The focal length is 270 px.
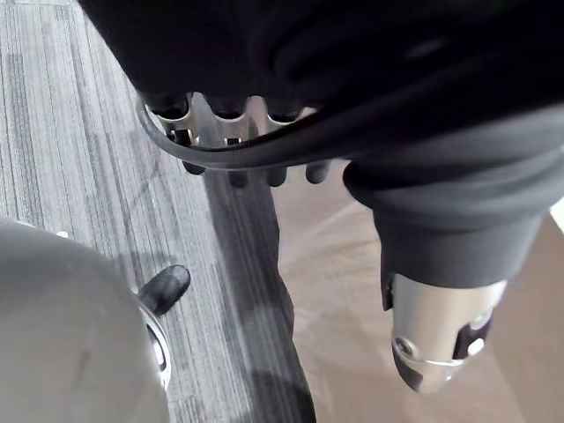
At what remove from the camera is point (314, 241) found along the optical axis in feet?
1.441

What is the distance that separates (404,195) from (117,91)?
75.8cm

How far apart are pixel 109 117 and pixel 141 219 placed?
0.247 m

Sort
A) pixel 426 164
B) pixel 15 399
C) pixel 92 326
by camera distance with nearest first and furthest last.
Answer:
pixel 426 164
pixel 15 399
pixel 92 326

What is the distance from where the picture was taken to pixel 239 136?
0.484ft

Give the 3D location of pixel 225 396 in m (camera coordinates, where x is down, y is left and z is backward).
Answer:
(0.365, 0.131, -0.553)

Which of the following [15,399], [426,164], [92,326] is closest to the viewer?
[426,164]

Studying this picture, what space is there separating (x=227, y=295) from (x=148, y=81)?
56.1 centimetres

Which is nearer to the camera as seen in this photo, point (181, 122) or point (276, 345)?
point (181, 122)

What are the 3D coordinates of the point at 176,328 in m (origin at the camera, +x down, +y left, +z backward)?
(0.224, 0.231, -0.552)

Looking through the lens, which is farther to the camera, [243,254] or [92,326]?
[243,254]

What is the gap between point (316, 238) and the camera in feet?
1.407

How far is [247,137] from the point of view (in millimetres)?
155

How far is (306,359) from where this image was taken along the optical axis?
550mm

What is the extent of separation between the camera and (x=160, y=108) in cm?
10.8

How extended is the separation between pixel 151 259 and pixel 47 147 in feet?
1.033

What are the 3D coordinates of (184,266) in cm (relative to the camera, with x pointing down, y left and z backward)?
(10.2, 22.6, -58.0)

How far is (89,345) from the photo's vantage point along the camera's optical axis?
16.2 cm

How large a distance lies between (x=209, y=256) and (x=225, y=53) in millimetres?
572

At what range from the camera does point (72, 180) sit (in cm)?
55.2

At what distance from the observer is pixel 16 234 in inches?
6.30

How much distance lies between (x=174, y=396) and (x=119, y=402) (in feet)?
1.462

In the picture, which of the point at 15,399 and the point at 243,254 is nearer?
the point at 15,399
